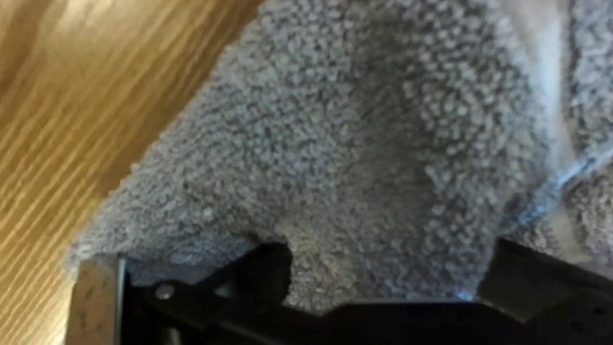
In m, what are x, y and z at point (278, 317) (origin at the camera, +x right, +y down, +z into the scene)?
(-0.006, 0.033, 0.084)

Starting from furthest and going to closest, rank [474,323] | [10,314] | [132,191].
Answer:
[10,314] > [132,191] > [474,323]

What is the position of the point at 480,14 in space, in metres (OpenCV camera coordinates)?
(0.041, -0.038, 0.090)

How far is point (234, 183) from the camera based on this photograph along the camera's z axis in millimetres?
115

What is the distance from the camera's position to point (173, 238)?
0.120m

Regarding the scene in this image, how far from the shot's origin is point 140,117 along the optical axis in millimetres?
107

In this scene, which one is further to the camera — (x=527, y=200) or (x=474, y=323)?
(x=527, y=200)

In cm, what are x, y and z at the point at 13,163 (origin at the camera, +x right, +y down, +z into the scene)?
(-8.9, -0.3, 11.2)

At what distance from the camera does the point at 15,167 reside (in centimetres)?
11.3

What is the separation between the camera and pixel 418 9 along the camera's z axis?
91 millimetres

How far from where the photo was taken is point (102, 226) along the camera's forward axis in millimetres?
118

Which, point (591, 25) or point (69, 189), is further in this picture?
point (69, 189)

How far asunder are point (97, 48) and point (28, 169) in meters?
0.047

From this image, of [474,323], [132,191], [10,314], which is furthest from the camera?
[10,314]

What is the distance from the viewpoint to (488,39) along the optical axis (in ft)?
0.302

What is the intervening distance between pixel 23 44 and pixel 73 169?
37mm

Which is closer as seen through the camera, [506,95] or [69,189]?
[506,95]

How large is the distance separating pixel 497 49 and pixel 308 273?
0.090 m

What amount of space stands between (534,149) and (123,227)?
0.406ft

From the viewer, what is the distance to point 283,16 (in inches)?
3.71

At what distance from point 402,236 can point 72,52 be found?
10.7cm

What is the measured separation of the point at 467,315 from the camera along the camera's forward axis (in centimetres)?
8.4

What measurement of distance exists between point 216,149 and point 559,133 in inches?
3.82
